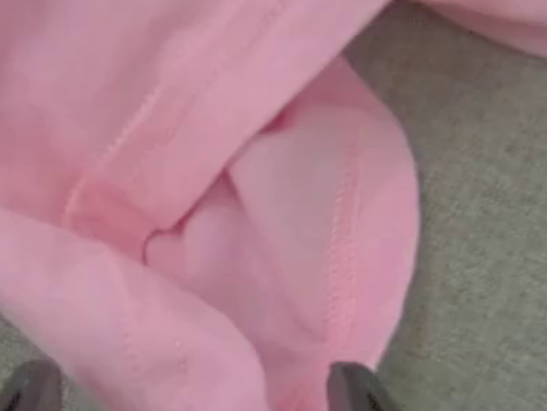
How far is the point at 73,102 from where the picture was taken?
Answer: 0.126 meters.
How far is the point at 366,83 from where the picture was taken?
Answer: 0.150 meters.
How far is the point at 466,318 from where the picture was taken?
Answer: 0.130 meters.
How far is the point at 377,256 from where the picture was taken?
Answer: 0.126 meters.
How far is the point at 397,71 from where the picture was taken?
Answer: 0.151 meters.
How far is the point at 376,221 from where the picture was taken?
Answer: 0.128 meters.
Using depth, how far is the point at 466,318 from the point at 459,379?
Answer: 0.011 meters.
